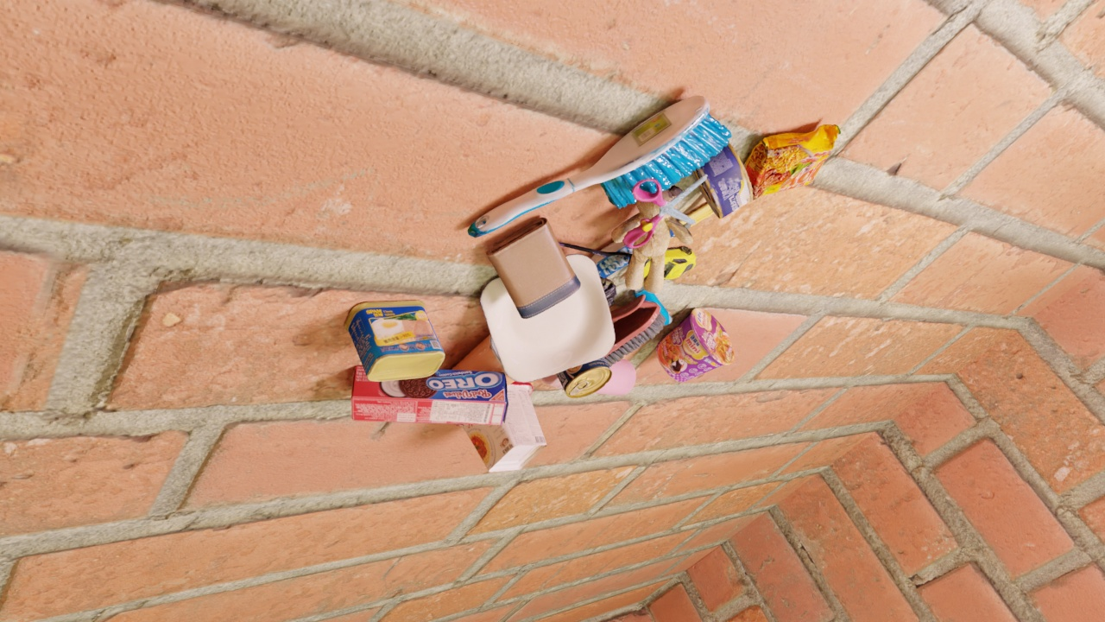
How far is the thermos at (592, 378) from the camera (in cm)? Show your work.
Edge pixels: (559, 377), (636, 372)
Actual size across the line of sight ≈ 12.8 cm
Apparent size = √((636 − 559)² + (377 − 372)²) = 77 px
Focal length ≈ 790 px
Depth = focal length × actual size / apparent size = 790 × 12.8 / 77 = 131.3 cm
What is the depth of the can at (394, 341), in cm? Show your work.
Edge pixels: (352, 339), (439, 340)
Actual size across the line of sight ≈ 10.7 cm
Apparent size = √((439 − 352)² + (340 − 339)²) = 87 px
Depth = focal length × actual size / apparent size = 790 × 10.7 / 87 = 97.2 cm
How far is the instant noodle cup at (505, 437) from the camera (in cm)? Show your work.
Edge pixels: (472, 443), (531, 387)
Actual size across the line of sight ≈ 12.9 cm
Apparent size = √((531 − 472)² + (443 − 387)²) = 81 px
Depth = focal length × actual size / apparent size = 790 × 12.9 / 81 = 125.8 cm
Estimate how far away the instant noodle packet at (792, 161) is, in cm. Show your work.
Edge pixels: (745, 162), (838, 136)
Actual size across the line of sight ≈ 13.2 cm
Apparent size = √((838 − 745)² + (162 − 136)²) = 97 px
Depth = focal length × actual size / apparent size = 790 × 13.2 / 97 = 107.5 cm
